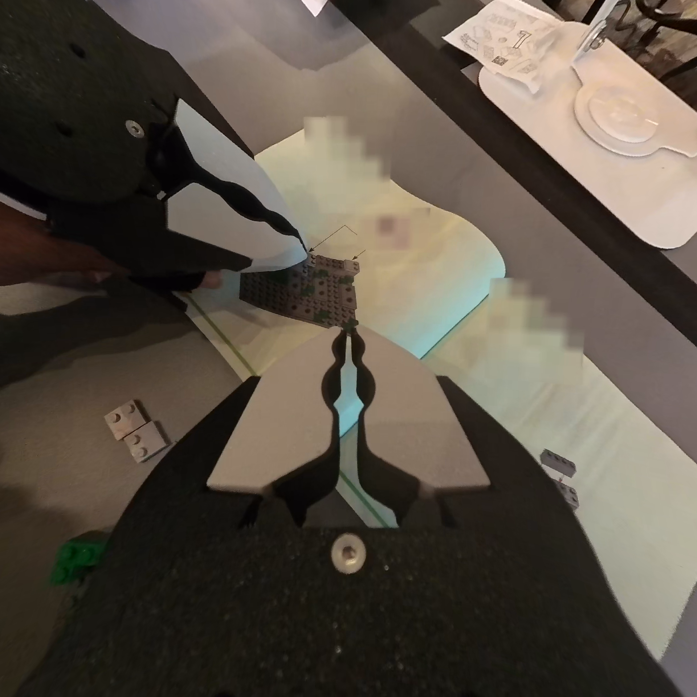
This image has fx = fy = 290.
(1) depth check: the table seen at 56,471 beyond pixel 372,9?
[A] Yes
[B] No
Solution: B
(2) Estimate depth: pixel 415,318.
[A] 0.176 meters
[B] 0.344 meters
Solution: A
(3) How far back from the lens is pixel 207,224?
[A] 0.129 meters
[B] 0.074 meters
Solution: A
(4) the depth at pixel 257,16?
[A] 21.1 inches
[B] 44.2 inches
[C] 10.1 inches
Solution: C
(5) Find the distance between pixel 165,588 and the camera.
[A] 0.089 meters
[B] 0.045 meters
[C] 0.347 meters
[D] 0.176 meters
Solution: B
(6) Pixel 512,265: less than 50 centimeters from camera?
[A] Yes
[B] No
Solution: A
